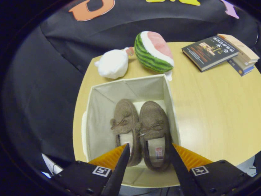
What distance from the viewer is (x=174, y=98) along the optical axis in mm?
338

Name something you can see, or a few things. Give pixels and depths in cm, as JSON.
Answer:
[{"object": "round wooden table", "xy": [223, 112], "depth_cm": 24.0}, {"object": "watermelon-slice plush", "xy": [153, 51], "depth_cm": 32.5}, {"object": "white plush toy", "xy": [112, 63], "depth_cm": 39.3}, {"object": "cream fabric storage box", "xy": [96, 112], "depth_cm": 26.3}]

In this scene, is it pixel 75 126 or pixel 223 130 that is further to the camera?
pixel 75 126

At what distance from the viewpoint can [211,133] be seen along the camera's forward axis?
8.98 inches

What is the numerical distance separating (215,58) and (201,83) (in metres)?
0.166

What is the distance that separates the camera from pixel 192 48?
1.182ft

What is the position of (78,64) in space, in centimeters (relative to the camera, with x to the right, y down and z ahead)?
(-50.8, -35.1, 78.3)

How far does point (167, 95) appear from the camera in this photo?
223 mm

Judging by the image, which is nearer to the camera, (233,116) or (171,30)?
(233,116)

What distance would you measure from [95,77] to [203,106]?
1.828ft

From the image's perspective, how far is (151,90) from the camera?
0.933ft

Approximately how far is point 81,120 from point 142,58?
0.426 meters

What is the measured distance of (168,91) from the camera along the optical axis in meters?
0.195

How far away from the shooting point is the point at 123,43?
62.1 centimetres

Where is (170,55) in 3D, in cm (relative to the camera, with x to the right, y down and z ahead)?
(14.2, -19.3, 32.8)

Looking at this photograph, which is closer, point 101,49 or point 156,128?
point 156,128

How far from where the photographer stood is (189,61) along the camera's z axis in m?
0.395

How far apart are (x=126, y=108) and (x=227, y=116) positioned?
0.377 meters
